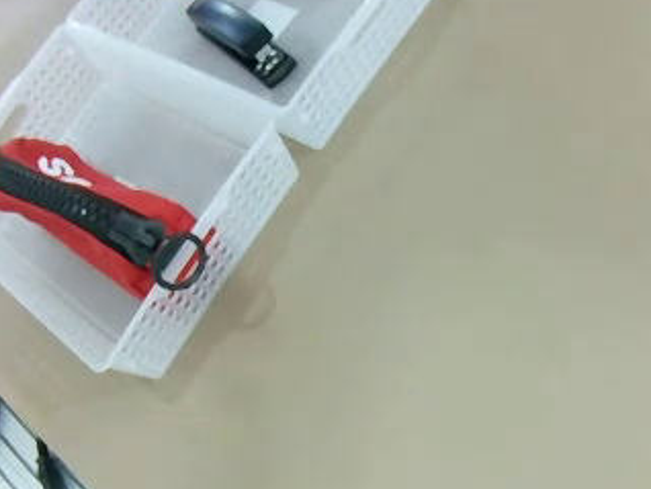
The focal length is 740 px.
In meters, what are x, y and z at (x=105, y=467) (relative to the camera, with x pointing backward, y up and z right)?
(-0.534, -0.167, -0.170)

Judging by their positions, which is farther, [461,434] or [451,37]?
[451,37]

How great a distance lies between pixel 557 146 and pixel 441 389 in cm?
19.0

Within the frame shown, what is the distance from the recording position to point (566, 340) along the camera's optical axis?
44.9cm

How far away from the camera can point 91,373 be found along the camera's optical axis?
0.572 metres

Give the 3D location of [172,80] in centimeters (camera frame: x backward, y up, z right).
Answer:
(-58.6, 13.3, -12.4)

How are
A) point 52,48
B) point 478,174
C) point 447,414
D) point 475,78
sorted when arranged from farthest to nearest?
1. point 52,48
2. point 475,78
3. point 478,174
4. point 447,414

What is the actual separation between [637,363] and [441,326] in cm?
13.1

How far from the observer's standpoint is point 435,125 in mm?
546

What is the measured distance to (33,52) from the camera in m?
0.780

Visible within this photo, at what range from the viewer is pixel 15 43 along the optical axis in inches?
31.60

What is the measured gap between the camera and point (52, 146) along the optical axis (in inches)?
24.25

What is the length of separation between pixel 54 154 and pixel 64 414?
0.716 ft

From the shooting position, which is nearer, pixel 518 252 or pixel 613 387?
pixel 613 387

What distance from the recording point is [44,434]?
0.566 meters

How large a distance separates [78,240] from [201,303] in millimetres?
111

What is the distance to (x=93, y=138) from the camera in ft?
2.222

